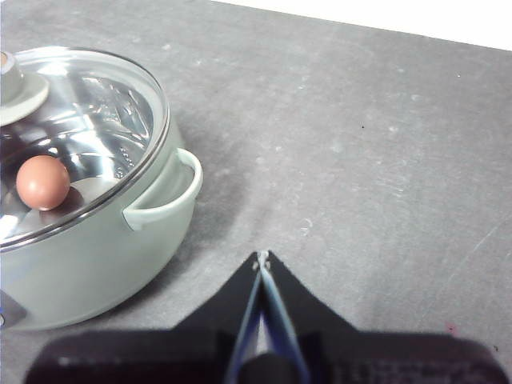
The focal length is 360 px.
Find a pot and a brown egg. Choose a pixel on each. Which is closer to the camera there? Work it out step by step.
Pot: at (97, 241), depth ≈ 25.2 cm
Brown egg: at (42, 182), depth ≈ 31.6 cm
Comparison: 25.2 < 31.6
Closer to the camera: pot
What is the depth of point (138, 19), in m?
0.704
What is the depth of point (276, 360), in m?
0.096
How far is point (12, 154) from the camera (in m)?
0.360
